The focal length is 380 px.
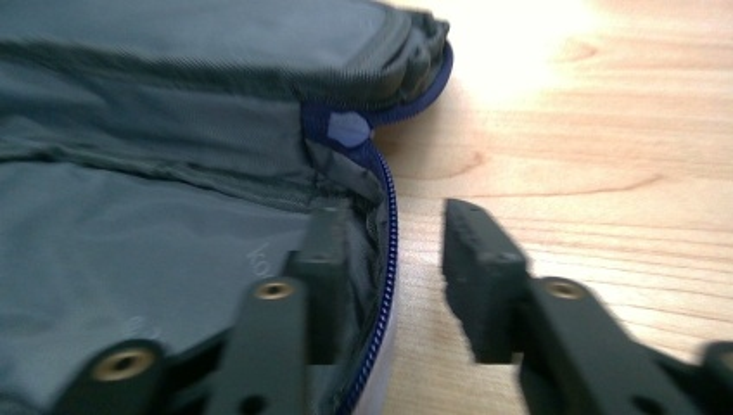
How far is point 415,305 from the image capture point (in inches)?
4.91

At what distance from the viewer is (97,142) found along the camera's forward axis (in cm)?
14.8

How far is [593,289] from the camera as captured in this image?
0.12 meters

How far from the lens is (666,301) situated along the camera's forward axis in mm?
119

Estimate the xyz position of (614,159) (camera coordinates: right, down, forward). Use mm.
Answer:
(94, -18, 141)

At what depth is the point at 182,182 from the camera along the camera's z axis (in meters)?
0.14

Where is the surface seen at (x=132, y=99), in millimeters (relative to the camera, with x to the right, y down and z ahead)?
(-80, -38, 129)

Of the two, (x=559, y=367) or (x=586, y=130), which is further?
(x=586, y=130)

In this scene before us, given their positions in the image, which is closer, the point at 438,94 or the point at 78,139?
the point at 438,94

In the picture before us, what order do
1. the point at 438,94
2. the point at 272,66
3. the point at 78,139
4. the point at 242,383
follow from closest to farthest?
the point at 242,383 → the point at 272,66 → the point at 438,94 → the point at 78,139

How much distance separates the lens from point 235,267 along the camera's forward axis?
0.12m

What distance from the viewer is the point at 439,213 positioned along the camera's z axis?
0.14 meters

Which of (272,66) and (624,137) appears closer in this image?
(272,66)

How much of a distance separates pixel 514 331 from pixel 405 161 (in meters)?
0.09

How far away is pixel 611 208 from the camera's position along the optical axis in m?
0.13

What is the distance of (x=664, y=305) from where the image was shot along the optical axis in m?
0.12

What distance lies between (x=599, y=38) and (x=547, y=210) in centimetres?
9.1

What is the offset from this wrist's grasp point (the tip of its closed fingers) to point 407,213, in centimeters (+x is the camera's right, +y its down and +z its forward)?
(0.7, -0.6, 2.7)

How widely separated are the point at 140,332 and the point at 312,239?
0.07 m

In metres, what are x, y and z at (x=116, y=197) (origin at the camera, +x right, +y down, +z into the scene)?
(-0.095, -0.004, 0.143)

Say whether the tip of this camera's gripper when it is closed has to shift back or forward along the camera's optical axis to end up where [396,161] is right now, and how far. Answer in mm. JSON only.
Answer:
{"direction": "forward", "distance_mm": 36}

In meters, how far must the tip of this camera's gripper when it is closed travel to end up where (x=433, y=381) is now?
0.05

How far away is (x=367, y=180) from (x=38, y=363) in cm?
11.4

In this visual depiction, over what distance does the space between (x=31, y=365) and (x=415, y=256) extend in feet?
0.41

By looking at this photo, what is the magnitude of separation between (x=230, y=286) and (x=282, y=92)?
0.198ft

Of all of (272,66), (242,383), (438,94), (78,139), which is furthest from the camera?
(78,139)

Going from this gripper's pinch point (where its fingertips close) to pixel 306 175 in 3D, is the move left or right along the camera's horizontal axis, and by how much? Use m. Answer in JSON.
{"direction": "left", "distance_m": 0.029}
